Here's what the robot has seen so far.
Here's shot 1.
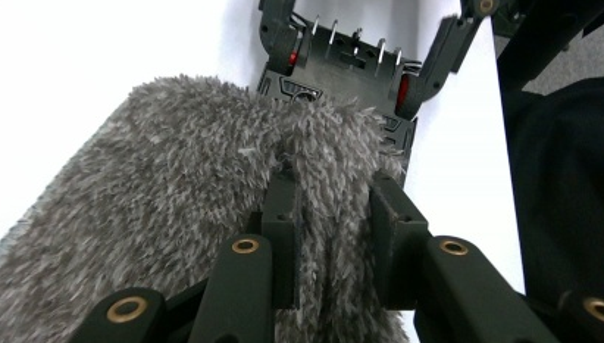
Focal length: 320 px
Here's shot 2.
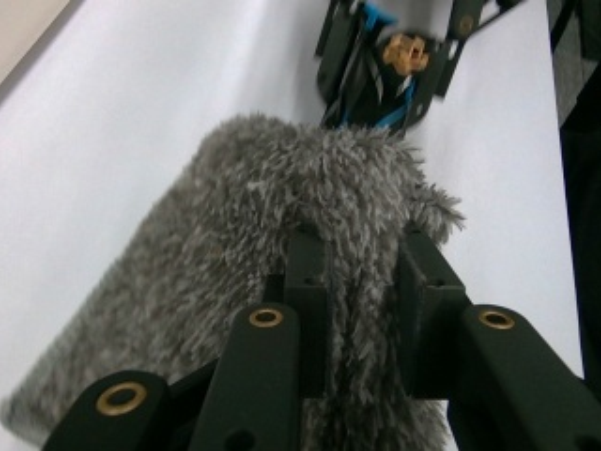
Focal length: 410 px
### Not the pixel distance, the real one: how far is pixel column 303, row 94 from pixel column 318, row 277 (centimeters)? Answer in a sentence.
distance from pixel column 303, row 94 to pixel column 318, row 277 is roughly 16.4 cm

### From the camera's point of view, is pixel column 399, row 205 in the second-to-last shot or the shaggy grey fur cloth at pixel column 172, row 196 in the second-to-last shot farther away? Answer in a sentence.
Ranking the shaggy grey fur cloth at pixel column 172, row 196 in the second-to-last shot and pixel column 399, row 205 in the second-to-last shot by depth, the farther comes out as the shaggy grey fur cloth at pixel column 172, row 196 in the second-to-last shot.

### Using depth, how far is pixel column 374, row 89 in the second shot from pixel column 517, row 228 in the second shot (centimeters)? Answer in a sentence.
The straight-line distance between pixel column 374, row 89 in the second shot and pixel column 517, row 228 in the second shot is 10.2 cm.

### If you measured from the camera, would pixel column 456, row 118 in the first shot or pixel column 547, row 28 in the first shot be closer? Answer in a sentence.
From the camera's viewpoint, the closer of pixel column 456, row 118 in the first shot and pixel column 547, row 28 in the first shot is pixel column 456, row 118 in the first shot.

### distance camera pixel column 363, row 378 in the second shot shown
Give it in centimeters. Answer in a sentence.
The scene depth at pixel column 363, row 378 in the second shot shown is 8.6 cm.

